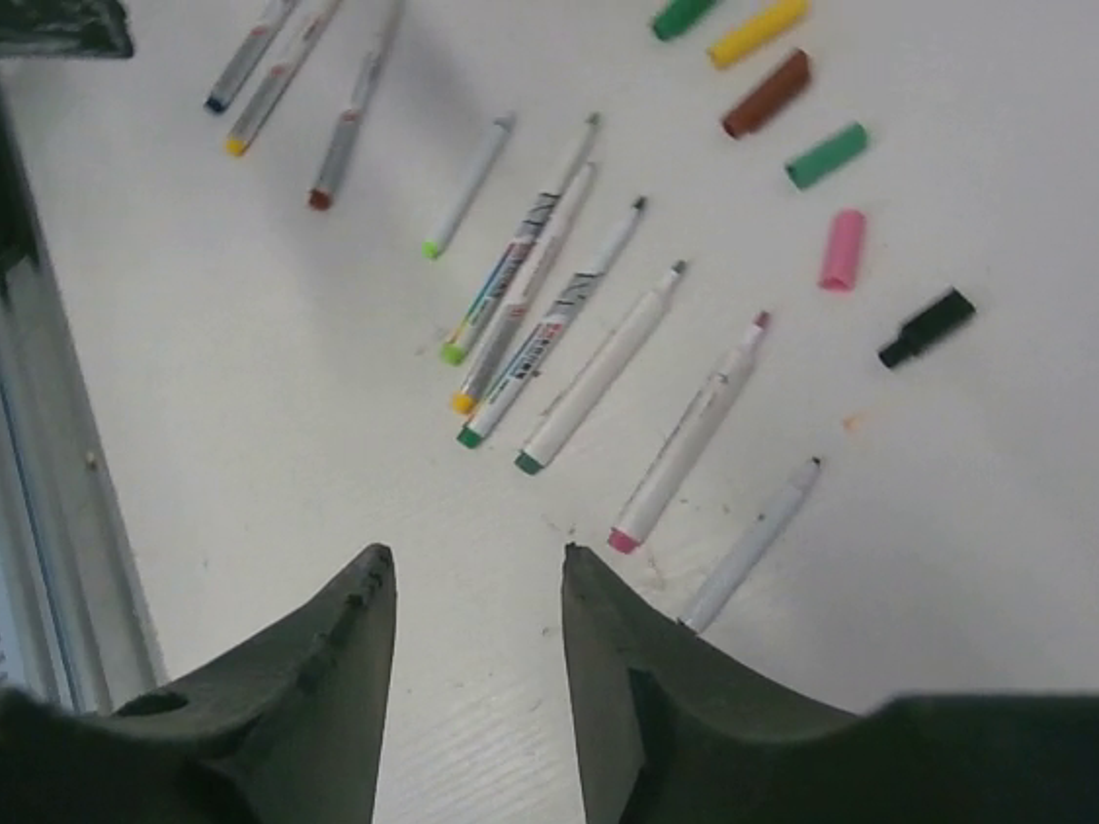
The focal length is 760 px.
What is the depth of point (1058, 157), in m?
0.284
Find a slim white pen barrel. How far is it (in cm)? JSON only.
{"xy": [621, 346], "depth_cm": 32.1}
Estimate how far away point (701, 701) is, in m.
0.076
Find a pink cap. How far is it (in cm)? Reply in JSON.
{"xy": [846, 239], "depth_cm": 29.8}
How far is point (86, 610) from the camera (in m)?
0.405
